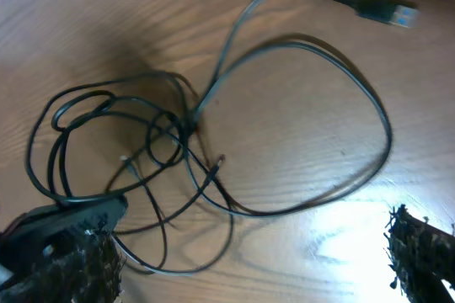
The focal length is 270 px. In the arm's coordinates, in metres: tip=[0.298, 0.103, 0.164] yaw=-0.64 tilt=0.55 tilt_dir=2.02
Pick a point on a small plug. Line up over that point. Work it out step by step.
Small plug: at (390, 13)
Going straight down, the gripper lands at: (338, 158)
Gap right in the image ≈ 0.031 m
Gap up in the image ≈ 0.117 m
Image right, in the arm's axes = (cos(yaw), sin(yaw)) = (cos(-0.64), sin(-0.64)) = (0.802, -0.597)
Image up, in the arm's axes = (-sin(yaw), cos(yaw)) = (0.597, 0.802)
Move = gap right × image right + gap up × image up = 0.031 × (0.802, -0.597) + 0.117 × (0.597, 0.802) = (0.095, 0.075) m
New position = tip + move = (0.298, 0.103) + (0.095, 0.075) = (0.393, 0.178) m
Length of the move = √(0.095² + 0.075²) = 0.121 m
Already lined up (within 0.02 m)? 0.121 ≥ 0.02, so no
